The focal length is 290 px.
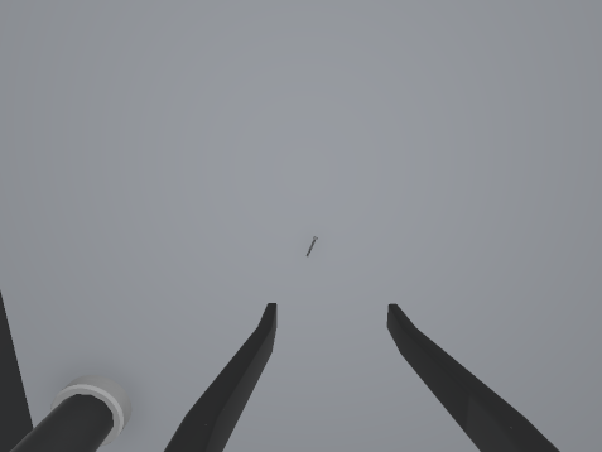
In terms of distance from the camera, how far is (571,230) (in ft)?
1.080

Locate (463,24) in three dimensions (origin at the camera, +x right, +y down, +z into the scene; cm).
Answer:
(16.4, -20.2, 29.4)

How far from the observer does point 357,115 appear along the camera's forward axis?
31.1 centimetres

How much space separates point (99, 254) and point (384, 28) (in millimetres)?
397

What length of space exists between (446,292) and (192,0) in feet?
1.363

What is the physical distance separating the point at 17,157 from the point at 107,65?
0.145 meters

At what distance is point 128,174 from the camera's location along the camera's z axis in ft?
1.071

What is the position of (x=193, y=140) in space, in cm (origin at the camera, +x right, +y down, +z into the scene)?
(-11.6, -9.2, 31.9)

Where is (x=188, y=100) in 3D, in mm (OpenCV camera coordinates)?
(-118, -132, 311)

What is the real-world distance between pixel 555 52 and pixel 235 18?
327 mm

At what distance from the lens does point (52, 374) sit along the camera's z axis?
373mm

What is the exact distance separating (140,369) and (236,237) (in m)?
0.212

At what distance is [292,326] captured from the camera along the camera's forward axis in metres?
0.356

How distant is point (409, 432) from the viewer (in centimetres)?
38.1

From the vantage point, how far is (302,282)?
34.6cm

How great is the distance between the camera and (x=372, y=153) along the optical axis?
31.8 centimetres

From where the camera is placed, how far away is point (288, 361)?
0.365 metres
